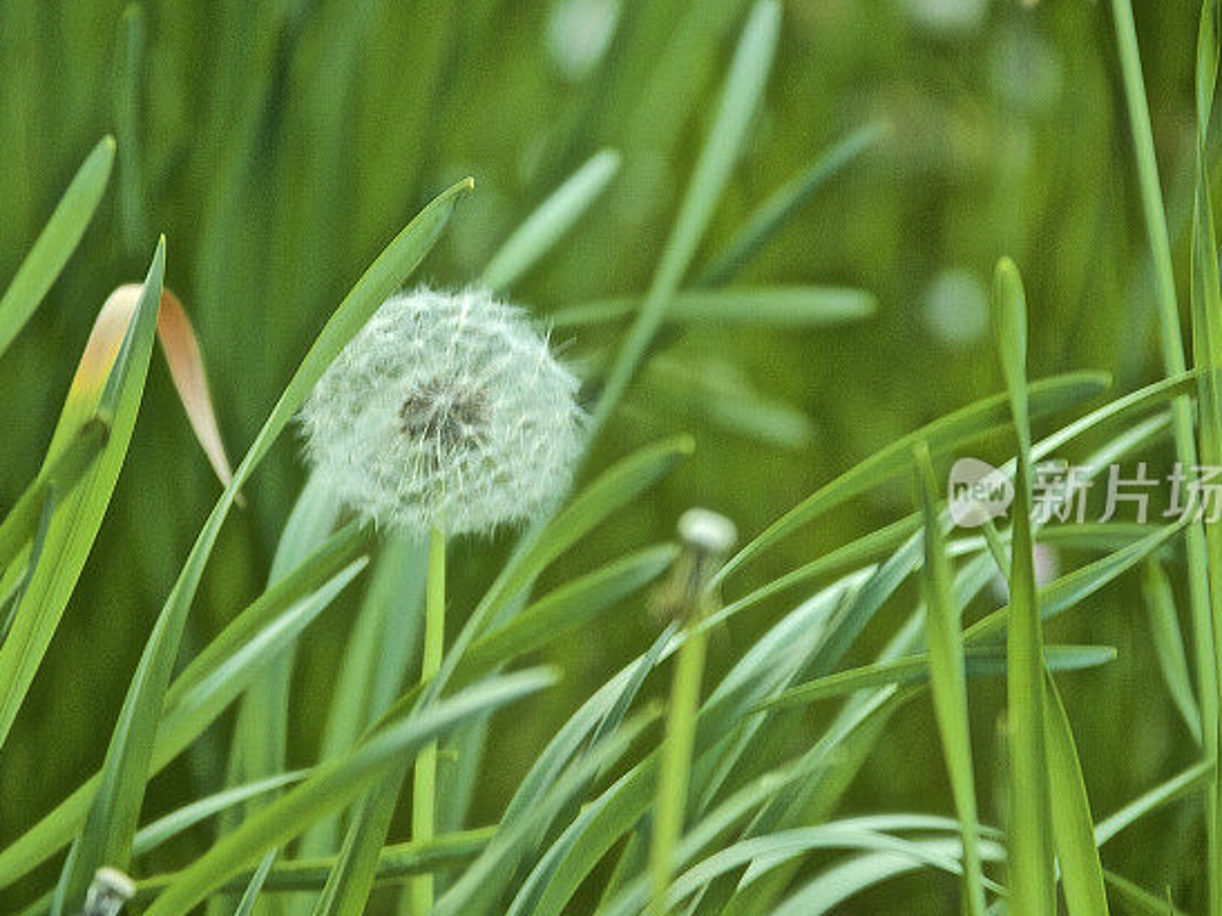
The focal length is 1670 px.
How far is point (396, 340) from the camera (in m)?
0.276
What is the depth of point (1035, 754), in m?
0.230
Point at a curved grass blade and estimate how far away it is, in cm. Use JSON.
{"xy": [39, 611], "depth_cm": 24.5}
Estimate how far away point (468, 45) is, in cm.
32.5
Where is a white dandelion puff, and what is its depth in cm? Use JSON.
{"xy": [445, 416], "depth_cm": 27.5}
